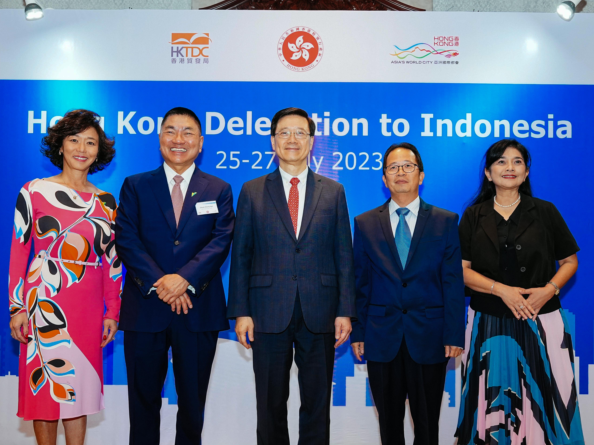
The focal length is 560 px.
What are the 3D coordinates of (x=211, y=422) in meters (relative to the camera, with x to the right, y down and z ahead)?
(-0.56, 1.31, 3.63)

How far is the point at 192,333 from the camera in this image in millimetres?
2618

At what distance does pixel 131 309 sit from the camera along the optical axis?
2617 mm

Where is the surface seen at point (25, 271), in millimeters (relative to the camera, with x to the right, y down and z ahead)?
(-1223, 223, 2565)

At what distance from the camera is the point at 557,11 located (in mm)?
3806

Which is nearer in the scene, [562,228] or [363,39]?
[562,228]

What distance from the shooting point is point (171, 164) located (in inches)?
109

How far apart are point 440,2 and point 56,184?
362 cm

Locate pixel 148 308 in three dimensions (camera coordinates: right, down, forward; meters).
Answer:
(-0.68, 0.40, 2.60)

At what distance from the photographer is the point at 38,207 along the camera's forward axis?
8.42 feet

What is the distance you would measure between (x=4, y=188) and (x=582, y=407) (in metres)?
4.04

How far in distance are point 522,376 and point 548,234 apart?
69cm

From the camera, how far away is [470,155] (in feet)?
12.3

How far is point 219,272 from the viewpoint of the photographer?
2.64 m

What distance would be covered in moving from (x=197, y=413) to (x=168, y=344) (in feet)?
1.15

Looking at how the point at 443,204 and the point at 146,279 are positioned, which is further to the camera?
the point at 443,204

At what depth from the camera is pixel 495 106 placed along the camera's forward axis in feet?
12.3

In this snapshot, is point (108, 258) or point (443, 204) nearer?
point (108, 258)

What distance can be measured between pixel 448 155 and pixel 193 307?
2.04 metres

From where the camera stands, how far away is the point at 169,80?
12.4ft

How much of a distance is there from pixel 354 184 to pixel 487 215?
116 cm
